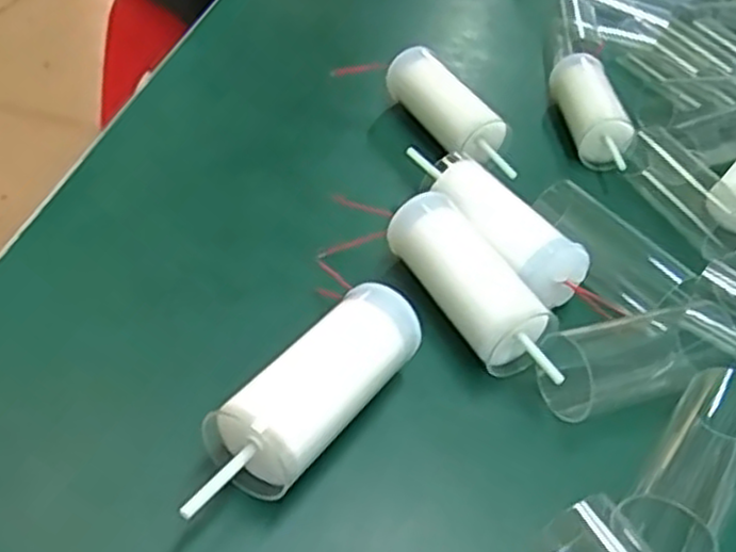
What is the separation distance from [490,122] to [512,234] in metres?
0.060

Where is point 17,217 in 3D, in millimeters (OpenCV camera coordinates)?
(-611, -102, 1409)

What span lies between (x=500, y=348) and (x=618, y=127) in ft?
0.396

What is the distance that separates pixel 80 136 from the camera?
4.966 feet

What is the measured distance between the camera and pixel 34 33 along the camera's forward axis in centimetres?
192.9

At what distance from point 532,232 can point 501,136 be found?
59mm

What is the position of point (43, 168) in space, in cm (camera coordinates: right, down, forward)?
(-58.0, -19.2, 144.1)

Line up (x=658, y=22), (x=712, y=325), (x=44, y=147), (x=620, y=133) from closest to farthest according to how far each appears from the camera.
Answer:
(x=712, y=325), (x=620, y=133), (x=658, y=22), (x=44, y=147)

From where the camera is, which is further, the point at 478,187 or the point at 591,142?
the point at 591,142

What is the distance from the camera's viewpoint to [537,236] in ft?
0.689

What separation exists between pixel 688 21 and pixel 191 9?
73.6 cm

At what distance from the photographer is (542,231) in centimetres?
21.2

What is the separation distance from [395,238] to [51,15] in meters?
2.089

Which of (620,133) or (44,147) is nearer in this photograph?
(620,133)

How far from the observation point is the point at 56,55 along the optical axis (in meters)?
1.867

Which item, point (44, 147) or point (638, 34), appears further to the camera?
point (44, 147)

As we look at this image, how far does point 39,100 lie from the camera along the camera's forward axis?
1.692m

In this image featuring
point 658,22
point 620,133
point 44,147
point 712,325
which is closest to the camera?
point 712,325

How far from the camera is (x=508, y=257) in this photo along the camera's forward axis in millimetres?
207

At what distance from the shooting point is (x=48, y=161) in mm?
1456

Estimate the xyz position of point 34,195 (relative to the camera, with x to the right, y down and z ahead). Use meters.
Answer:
(-0.583, -0.141, 1.411)

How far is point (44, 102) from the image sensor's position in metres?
1.675

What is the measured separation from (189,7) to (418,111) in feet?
2.543
